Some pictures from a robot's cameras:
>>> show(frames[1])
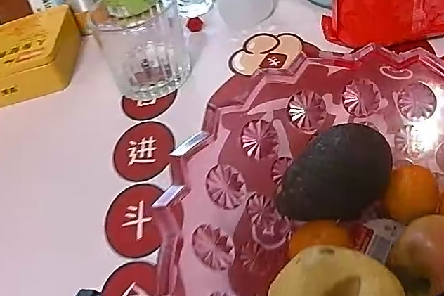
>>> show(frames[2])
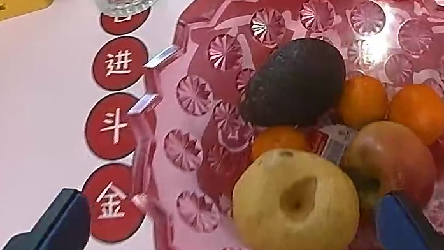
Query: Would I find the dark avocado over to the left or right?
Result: Right
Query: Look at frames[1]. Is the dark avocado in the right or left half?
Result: Right
